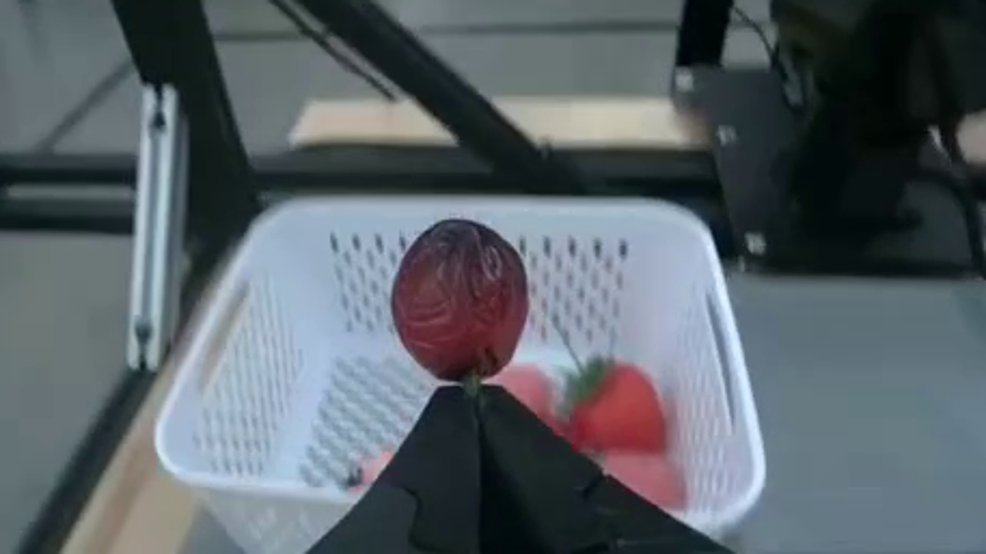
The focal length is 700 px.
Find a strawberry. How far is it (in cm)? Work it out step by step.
Position in the image: (611, 395)
Edges: (572, 406), (661, 406)
Apparent size = 661 − 572 = 89 px
Actual size ≈ 3.6 cm
Distance = focal length × actual size ÷ apparent size = 700 × 3.6 ÷ 89 = 28.3 cm
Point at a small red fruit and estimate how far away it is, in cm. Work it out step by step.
Position in the image: (458, 296)
Edges: (391, 300), (527, 300)
Apparent size = 527 − 391 = 136 px
Actual size ≈ 2.3 cm
Distance = focal length × actual size ÷ apparent size = 700 × 2.3 ÷ 136 = 11.8 cm
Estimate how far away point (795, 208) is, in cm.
37.8
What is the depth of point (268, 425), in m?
0.305
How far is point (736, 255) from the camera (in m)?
0.370
